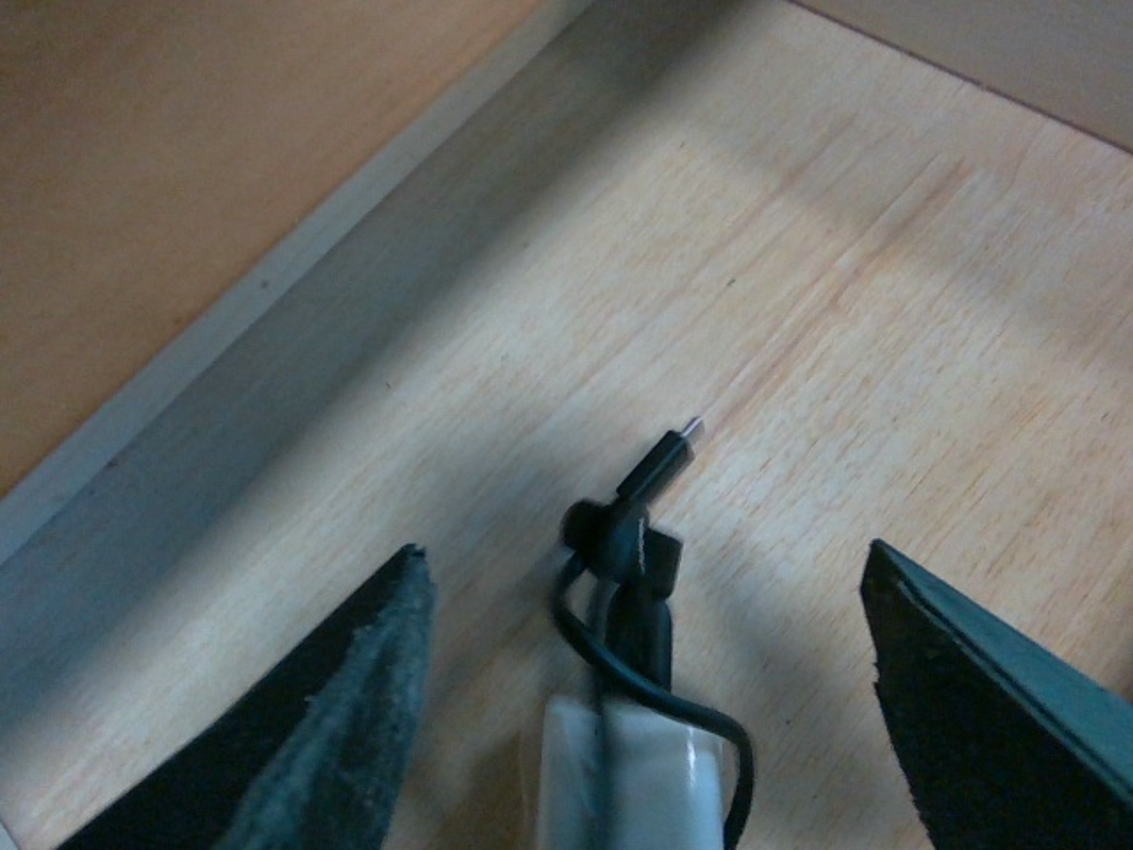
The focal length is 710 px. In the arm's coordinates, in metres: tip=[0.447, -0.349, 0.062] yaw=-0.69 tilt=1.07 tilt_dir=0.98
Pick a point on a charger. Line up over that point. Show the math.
Charger: pixel (620, 778)
Where the gripper would land: (652, 674)
Offset right in the picture ≈ -0.007 m
Offset up in the picture ≈ -0.021 m
Picture right, in the arm's axes = (cos(yaw), sin(yaw)) = (cos(-0.69), sin(-0.69)) = (0.771, -0.637)
Picture up, in the arm's axes = (-sin(yaw), cos(yaw)) = (0.637, 0.771)
Move = offset right × picture right + offset up × picture up = -0.007 × (0.771, -0.637) + (-0.021) × (0.637, 0.771) = (-0.019, -0.012) m
New position = tip + move = (0.447, -0.349) + (-0.019, -0.012) = (0.428, -0.361) m
Distance to move = √((-0.019)² + (-0.012)²) = 0.022 m
Lined up before the move (within 0.02 m)? 0.022 ≥ 0.02, so no
